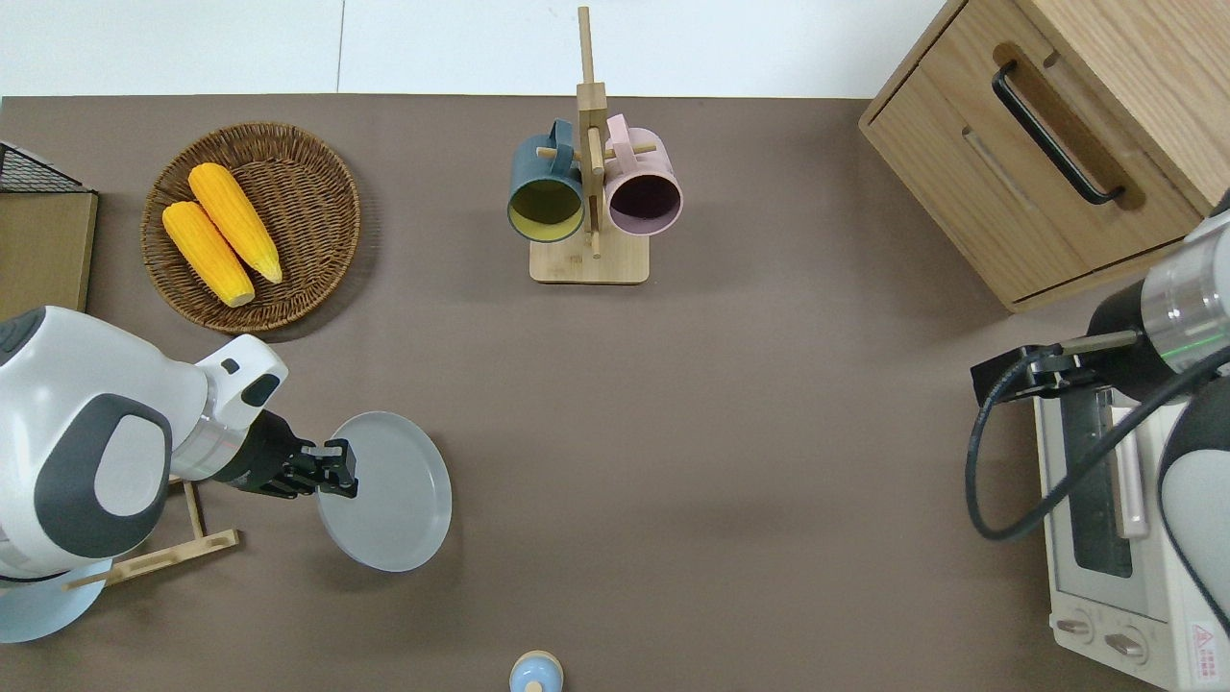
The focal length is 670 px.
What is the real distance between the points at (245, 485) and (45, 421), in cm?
19.4
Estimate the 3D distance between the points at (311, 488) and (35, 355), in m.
0.305
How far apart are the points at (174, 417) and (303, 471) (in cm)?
15.9
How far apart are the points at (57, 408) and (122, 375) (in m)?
0.047
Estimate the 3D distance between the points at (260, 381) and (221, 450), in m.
0.064
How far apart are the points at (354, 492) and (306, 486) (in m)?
0.056
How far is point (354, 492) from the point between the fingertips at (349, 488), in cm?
1.3
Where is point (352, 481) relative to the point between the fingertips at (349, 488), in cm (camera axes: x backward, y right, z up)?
1.9, 1.1, 1.1
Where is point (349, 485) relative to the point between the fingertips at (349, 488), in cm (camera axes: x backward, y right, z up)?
2.5, 1.0, 0.8
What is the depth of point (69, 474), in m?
0.423
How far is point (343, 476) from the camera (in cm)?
68.0
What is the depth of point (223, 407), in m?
0.550
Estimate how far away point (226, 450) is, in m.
0.561
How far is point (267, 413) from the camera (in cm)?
61.7
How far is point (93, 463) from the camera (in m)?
0.431
